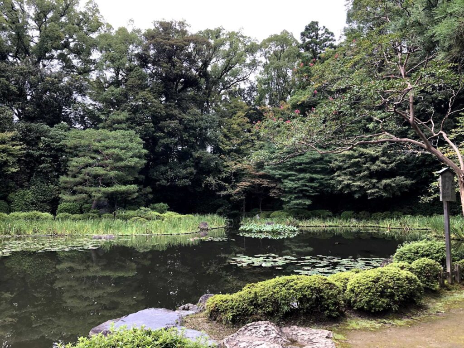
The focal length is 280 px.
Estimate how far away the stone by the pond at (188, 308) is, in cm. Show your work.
Opposite edges: (177, 308), (197, 310)
Real size ~ 26.2 cm
Size in pixels = sqrt((197 - 177)**2 + (310 - 308)**2) = 20 px
Distance from the camera = focal length * real size / size in pixels = 280 * 26.2 / 20 = 366.8 cm
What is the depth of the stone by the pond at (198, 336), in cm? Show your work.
Opposite edges: (174, 328), (217, 343)
Real size ~ 39.8 cm
Size in pixels = sqrt((217 - 174)**2 + (343 - 328)**2) = 46 px
Distance from the camera = focal length * real size / size in pixels = 280 * 39.8 / 46 = 242.3 cm
